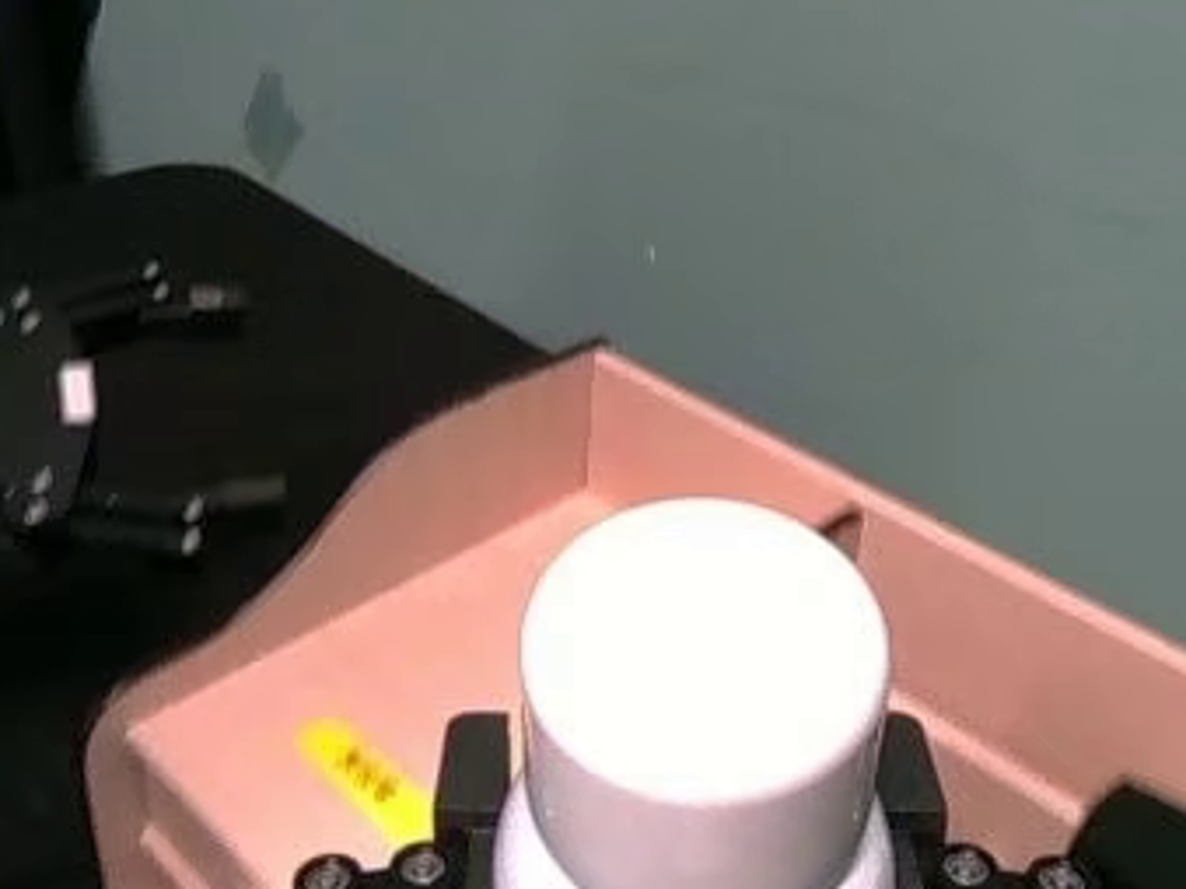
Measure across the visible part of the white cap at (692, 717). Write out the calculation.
Real size ≈ 3.1 cm
Endpoints: (526, 717), (883, 717)
Size in the image = 883 − 526 = 357 px
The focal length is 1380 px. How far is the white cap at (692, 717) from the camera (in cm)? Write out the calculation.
Depth = focal length × real size ÷ size in the image = 1380 × 3.1 ÷ 357 = 12.0 cm
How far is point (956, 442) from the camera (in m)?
0.564
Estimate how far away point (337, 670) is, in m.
0.387
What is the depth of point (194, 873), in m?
0.363
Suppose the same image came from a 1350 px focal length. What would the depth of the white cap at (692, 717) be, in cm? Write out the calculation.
Depth = focal length × real size ÷ size in the image = 1350 × 3.1 ÷ 357 = 11.7 cm
